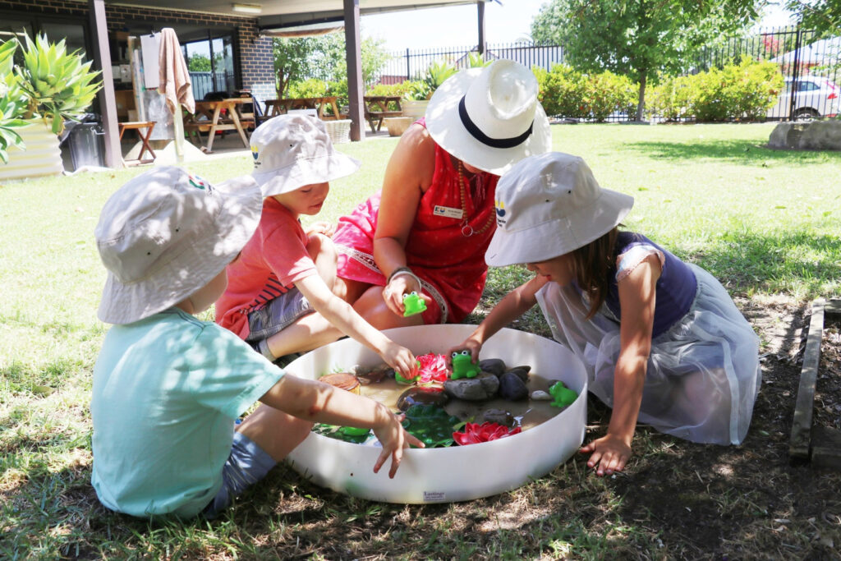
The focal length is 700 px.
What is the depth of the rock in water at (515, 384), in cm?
249.4
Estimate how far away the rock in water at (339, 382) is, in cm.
257.6
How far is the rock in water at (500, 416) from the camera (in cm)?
227.0
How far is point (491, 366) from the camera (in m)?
2.65
